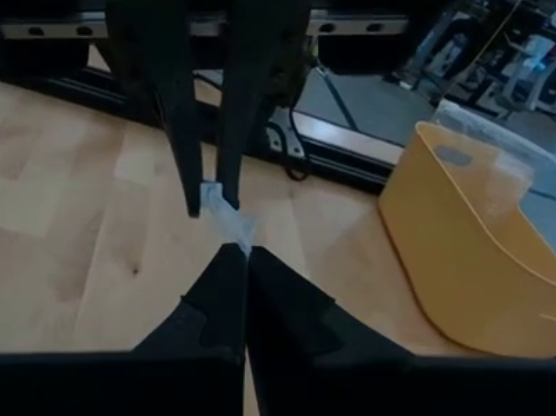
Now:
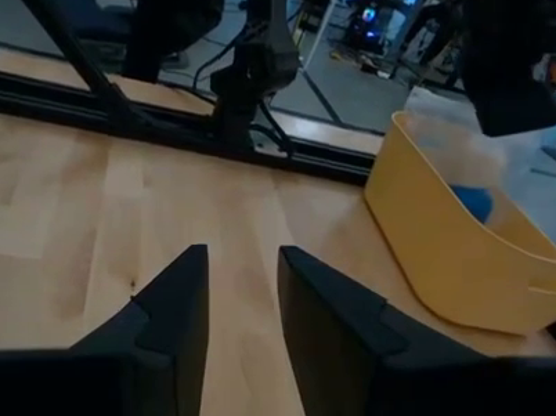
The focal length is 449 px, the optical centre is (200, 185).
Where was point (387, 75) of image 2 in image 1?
[410, 86]
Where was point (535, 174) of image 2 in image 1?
[553, 202]
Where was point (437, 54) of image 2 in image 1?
[463, 70]
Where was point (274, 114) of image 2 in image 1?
[293, 113]
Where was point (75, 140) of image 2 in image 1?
[90, 120]
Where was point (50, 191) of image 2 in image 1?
[60, 169]
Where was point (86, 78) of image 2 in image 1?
[107, 58]
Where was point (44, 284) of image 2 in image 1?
[46, 262]
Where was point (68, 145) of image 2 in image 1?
[82, 125]
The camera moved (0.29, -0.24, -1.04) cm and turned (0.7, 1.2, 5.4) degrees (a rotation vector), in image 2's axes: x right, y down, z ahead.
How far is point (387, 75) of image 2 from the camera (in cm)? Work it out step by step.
Same point in image 1: (410, 86)
Lens distortion: small
With the camera's turn undone = (410, 86) rotated by (-0.7, -1.2, -5.4) degrees = (388, 74)
Disparity in x = 388 - 387 = 1 px, too small to triangulate
Depth: about 414.0 cm
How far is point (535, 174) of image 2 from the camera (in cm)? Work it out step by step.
Same point in image 1: (553, 202)
Lens distortion: small
With the camera's turn undone = (553, 202) rotated by (-0.7, -1.2, -5.4) degrees = (538, 175)
Disparity in x = 538 - 535 = 3 px, too small to triangulate
Depth: about 324.8 cm
